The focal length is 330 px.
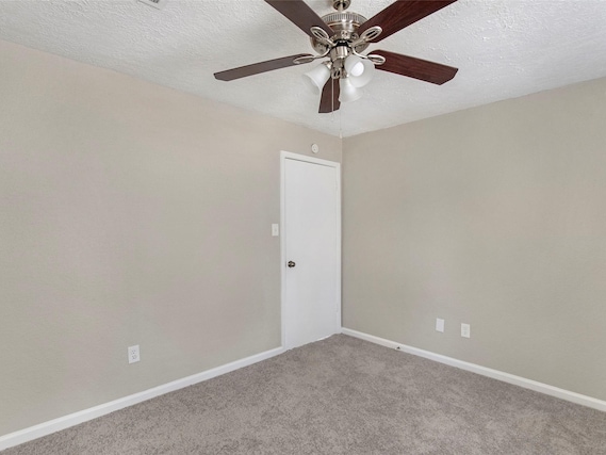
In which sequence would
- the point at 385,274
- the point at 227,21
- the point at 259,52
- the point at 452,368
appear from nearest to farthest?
the point at 227,21 < the point at 259,52 < the point at 452,368 < the point at 385,274

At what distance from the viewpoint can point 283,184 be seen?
319cm

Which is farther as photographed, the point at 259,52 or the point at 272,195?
the point at 272,195

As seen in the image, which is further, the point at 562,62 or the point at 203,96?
the point at 203,96

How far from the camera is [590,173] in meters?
2.25

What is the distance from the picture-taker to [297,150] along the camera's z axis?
332 centimetres

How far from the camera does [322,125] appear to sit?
3.31m

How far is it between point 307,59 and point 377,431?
2.13 meters

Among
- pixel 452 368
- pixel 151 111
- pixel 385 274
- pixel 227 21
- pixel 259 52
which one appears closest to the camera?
pixel 227 21

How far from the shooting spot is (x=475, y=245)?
279 centimetres

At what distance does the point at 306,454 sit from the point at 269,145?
242 cm

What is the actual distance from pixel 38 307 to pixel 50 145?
0.97 m

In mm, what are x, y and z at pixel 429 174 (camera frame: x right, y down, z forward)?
(1188, -499, 3062)

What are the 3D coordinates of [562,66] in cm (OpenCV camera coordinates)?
(163, -101, 205)

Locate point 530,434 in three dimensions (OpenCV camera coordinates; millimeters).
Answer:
(1380, 1251, 1977)

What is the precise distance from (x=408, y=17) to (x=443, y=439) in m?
2.20

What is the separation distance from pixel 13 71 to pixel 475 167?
3257 mm

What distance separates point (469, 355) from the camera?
283 cm

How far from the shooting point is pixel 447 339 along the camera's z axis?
2.96m

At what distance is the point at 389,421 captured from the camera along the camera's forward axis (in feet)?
6.94

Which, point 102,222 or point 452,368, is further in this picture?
point 452,368

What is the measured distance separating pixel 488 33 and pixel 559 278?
1.78m

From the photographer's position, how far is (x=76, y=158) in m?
2.06
